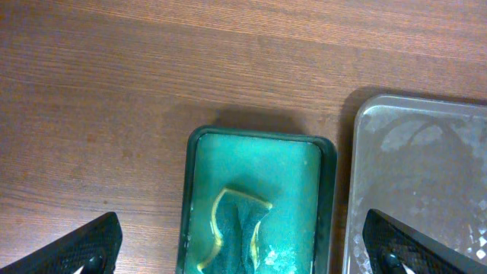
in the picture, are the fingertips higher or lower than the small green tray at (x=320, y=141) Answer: Lower
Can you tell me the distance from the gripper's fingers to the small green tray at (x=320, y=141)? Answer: 10.0 inches
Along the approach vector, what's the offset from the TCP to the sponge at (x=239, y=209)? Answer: 6.7 inches
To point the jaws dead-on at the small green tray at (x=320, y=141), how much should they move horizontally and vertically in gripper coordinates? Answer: Right: 4.0 inches, down: 3.0 inches
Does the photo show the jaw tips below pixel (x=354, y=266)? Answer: No
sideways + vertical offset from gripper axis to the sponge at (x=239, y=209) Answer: Left: 0.2 inches, down: 5.8 inches
